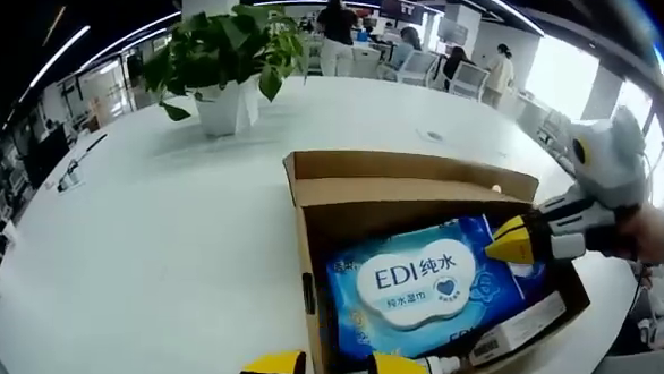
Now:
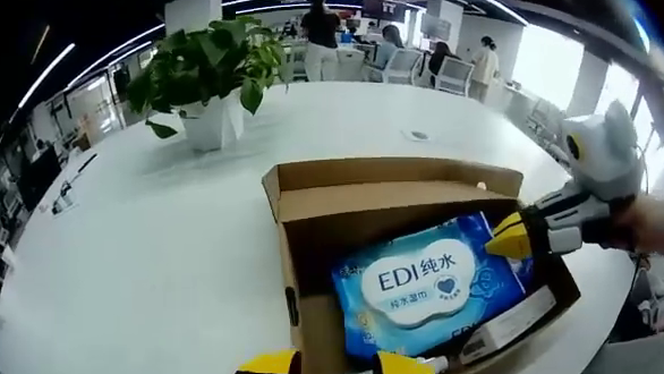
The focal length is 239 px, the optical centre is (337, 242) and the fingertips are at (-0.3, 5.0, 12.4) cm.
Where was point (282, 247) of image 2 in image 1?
[300, 232]
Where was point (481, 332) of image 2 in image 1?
[493, 333]
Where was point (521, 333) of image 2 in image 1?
[532, 337]
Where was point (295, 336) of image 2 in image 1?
[311, 324]
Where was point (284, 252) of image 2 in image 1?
[303, 236]
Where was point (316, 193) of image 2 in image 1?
[333, 182]
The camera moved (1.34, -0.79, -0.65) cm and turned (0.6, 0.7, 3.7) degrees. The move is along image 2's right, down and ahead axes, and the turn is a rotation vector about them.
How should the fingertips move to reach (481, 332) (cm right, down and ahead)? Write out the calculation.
Same point in image 1: (493, 333)
Lens distortion: too large to triangulate
Depth by eye ≈ 17.1 cm
Right of the camera ≈ 12.5 cm
Down from the camera ≈ 7.9 cm
From the fingertips = (right, down, depth) - fingertips = (12.5, 7.9, 17.1) - (-0.3, 5.0, 12.4) = (12.8, 2.9, 4.7) cm
Between the fingers? no
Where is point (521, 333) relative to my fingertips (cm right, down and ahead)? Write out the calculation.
Same point in image 1: (532, 337)
Lens distortion: too large to triangulate
Depth by eye ≈ 16.0 cm
Right of the camera ≈ 17.0 cm
Down from the camera ≈ 8.4 cm
From the fingertips = (right, down, depth) - fingertips = (17.0, 8.4, 16.0) - (-0.3, 5.0, 12.4) = (17.3, 3.4, 3.6) cm
Between the fingers? no
